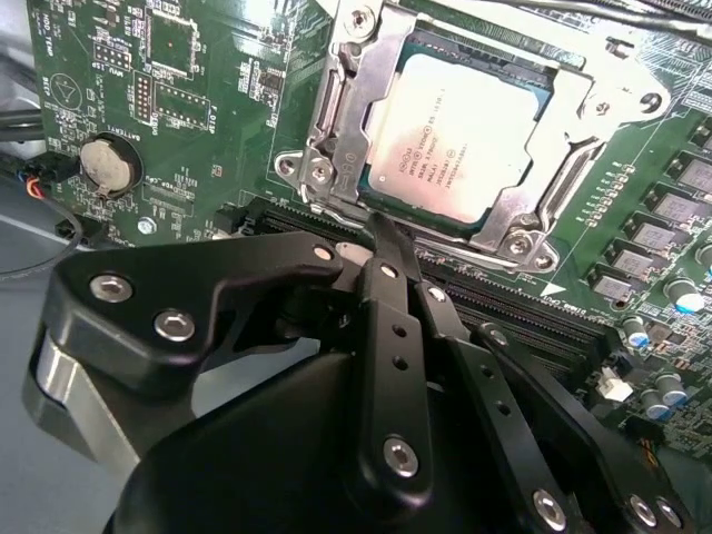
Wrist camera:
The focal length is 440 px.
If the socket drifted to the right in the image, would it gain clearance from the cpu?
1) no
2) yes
1)

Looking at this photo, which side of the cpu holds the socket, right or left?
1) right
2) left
2)

